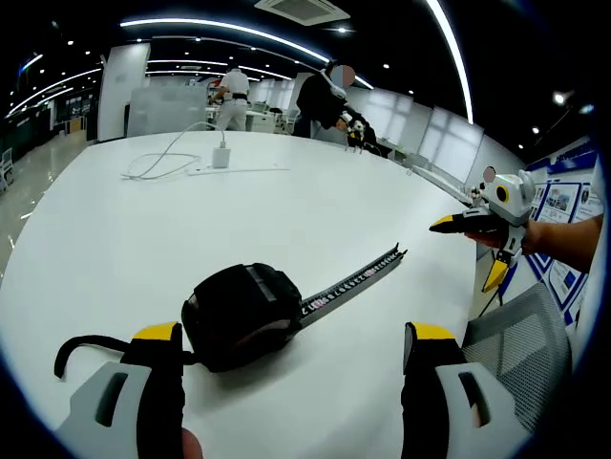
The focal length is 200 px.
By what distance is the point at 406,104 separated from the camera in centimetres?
433.4

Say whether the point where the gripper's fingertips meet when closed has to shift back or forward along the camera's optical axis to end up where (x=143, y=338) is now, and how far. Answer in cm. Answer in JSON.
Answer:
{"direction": "back", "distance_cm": 5.0}

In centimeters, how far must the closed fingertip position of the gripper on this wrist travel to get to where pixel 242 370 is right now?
7.8

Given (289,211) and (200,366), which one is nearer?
(200,366)

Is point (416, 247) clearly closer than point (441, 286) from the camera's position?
No

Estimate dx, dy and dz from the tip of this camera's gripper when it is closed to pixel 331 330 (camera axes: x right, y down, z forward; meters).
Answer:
(0.029, 0.043, 0.075)

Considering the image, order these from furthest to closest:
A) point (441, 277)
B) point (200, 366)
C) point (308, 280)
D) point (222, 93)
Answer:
1. point (222, 93)
2. point (441, 277)
3. point (308, 280)
4. point (200, 366)

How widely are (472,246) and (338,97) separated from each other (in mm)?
1313

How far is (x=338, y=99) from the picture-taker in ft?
4.107

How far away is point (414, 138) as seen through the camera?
4.456 meters

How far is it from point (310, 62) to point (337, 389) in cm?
621.9

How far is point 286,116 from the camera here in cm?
504.2

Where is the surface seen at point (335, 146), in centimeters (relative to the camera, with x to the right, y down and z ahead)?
(24.4, -58.6, 129.4)

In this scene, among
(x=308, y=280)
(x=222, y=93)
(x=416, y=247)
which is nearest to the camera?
(x=308, y=280)

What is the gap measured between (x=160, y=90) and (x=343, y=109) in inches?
48.61

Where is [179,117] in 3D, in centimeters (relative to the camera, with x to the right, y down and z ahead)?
(-62.9, -60.1, 79.6)

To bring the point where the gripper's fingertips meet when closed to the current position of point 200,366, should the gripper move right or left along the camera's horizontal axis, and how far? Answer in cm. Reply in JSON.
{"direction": "left", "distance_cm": 8.5}

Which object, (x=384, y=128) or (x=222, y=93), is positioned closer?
(x=222, y=93)

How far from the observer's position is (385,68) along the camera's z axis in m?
3.513

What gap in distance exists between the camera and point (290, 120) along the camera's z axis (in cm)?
491.5

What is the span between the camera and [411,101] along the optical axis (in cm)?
416.6

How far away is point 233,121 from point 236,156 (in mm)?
2413

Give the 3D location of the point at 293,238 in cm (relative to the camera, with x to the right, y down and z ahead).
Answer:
(-1.0, 1.0, 30.5)

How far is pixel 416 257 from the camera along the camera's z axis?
0.355 m

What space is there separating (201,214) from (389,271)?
30.8 centimetres

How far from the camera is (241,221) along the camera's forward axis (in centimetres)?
30.6

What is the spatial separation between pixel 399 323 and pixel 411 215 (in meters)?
0.438
